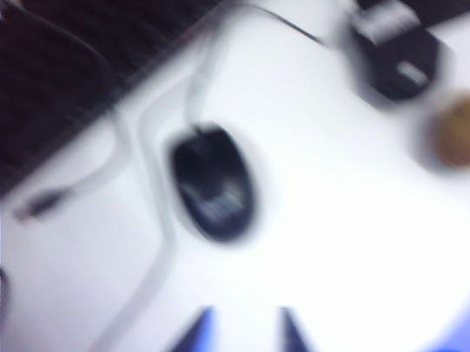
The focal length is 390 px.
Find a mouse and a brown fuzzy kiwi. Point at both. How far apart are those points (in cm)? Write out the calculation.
Mouse: pixel (209, 169), depth ≈ 31.8 cm
Brown fuzzy kiwi: pixel (466, 132), depth ≈ 32.4 cm
Offset across the image ≈ 21.1 cm
Depth offset = 32.4 - 31.8 = 0.6 cm
Straight-line distance = √(offset across the image² + depth offset²) = √(21.1² + 0.6²) = 21.1 cm
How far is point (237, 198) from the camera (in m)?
0.31
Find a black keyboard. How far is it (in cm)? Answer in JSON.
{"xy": [128, 0], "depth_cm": 35.8}
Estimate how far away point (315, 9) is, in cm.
41.5
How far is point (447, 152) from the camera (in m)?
0.33
